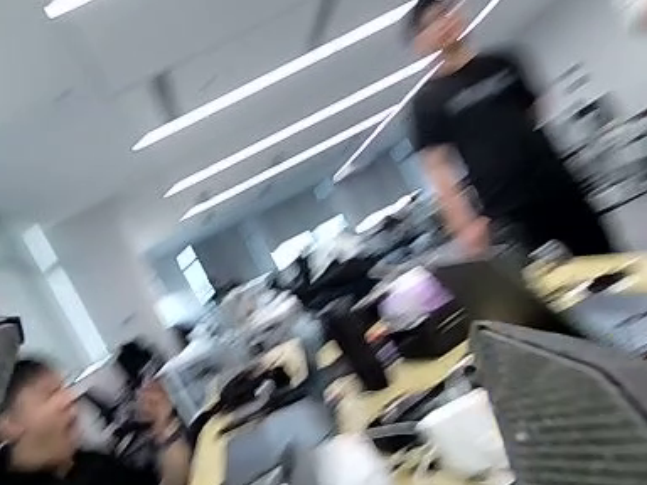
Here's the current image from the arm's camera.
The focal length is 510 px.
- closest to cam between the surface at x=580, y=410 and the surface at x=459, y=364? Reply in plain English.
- The surface at x=580, y=410 is closest.
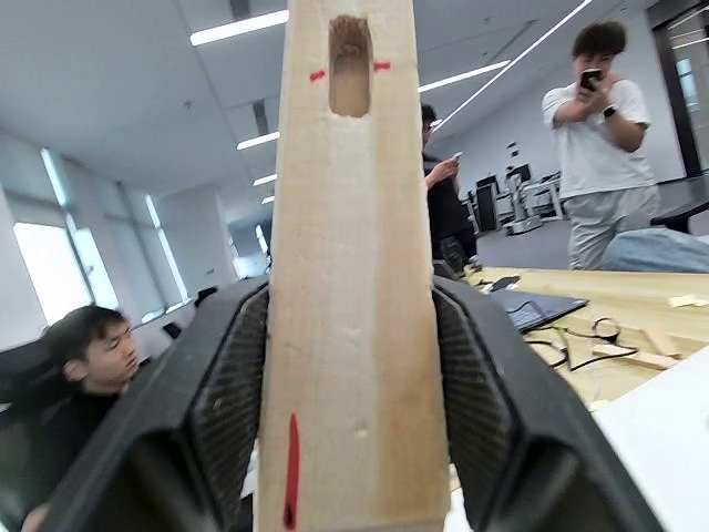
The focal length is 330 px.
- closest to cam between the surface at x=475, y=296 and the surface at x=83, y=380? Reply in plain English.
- The surface at x=475, y=296 is closest.
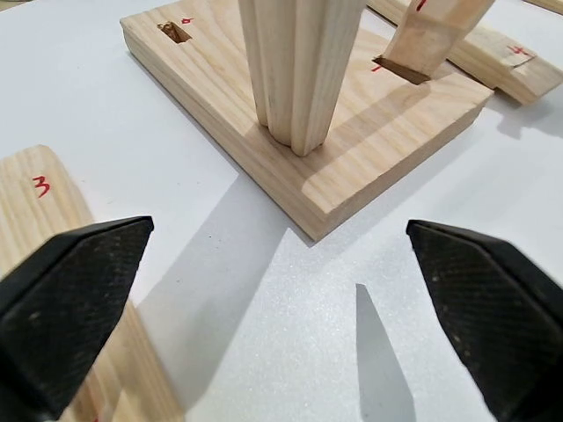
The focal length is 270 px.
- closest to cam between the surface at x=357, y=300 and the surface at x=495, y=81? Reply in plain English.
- The surface at x=357, y=300 is closest.
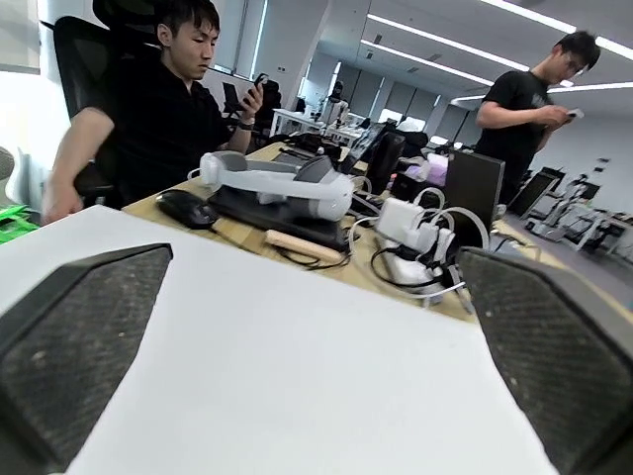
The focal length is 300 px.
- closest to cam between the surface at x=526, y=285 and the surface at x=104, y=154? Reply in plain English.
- The surface at x=526, y=285 is closest.
